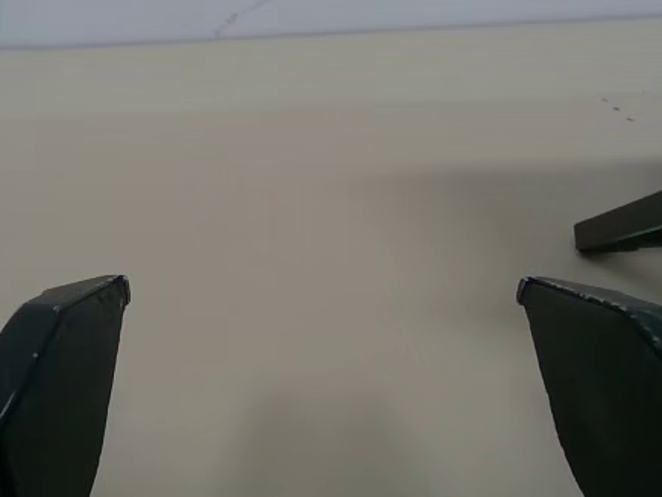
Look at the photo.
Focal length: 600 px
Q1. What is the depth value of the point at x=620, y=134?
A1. The camera is 34 cm from the point at x=620, y=134.

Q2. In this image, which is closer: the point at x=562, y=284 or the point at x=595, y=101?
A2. That's the point at x=562, y=284.

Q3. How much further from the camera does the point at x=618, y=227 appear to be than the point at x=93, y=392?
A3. Around 14 cm deeper.

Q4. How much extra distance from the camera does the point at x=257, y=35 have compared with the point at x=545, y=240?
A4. That's about 32 cm.

